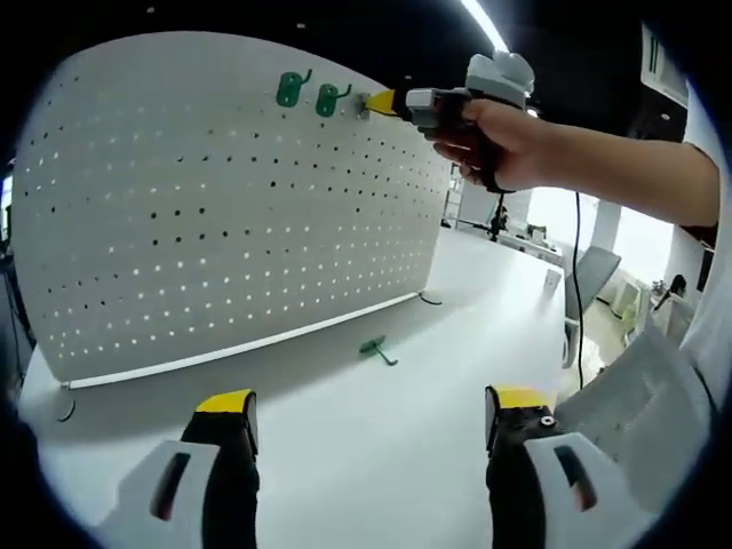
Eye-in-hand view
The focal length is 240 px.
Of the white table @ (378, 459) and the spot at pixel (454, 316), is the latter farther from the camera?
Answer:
Yes
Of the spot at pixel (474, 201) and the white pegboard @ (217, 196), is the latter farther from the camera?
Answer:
No
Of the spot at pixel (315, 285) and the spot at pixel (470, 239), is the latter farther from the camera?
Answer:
Yes
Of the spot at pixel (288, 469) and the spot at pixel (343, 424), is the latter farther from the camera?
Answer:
Yes
